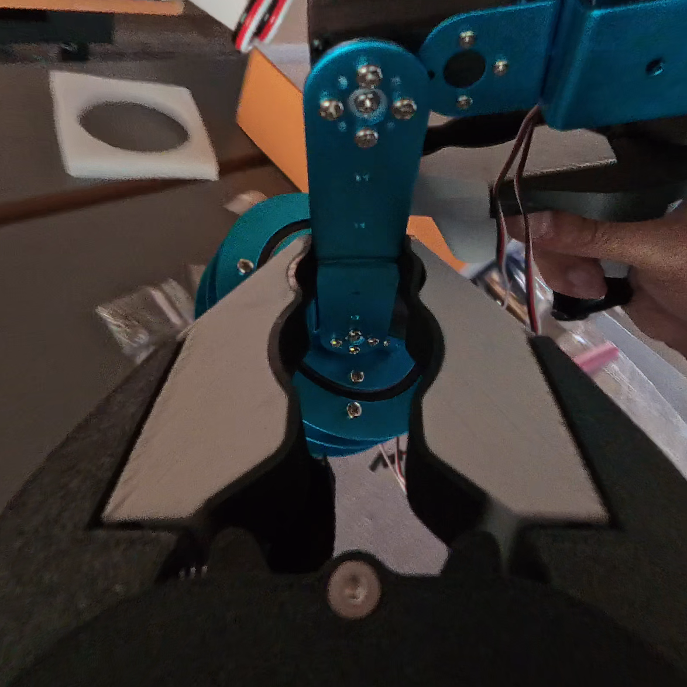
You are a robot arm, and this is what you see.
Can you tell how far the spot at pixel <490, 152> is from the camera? Approximately 15.4 cm.
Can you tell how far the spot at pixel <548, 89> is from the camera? Approximately 8.7 cm.
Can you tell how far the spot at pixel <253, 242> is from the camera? Approximately 17.0 cm.
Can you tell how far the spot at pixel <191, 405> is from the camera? Approximately 8.1 cm.
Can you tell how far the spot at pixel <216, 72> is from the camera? Approximately 51.3 cm.
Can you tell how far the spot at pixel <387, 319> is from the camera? Approximately 15.1 cm.
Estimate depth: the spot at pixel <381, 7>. 7.9 cm.
